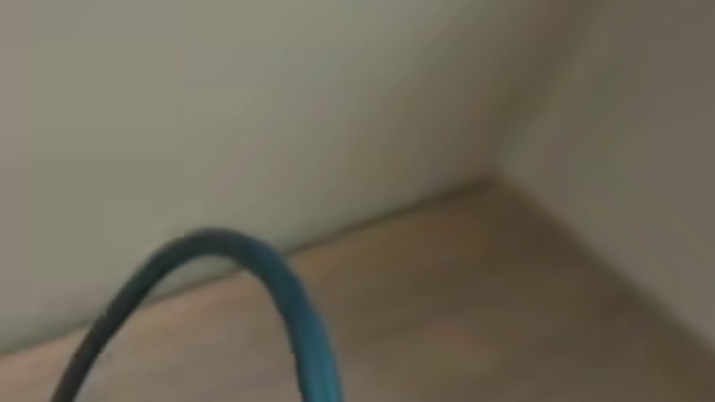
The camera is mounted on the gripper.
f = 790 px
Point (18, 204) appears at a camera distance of 473 mm.
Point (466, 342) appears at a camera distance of 754 mm.
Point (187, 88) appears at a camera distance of 513 mm.
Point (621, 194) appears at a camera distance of 963 mm.
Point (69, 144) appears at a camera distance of 471 mm.
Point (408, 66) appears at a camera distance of 698 mm.
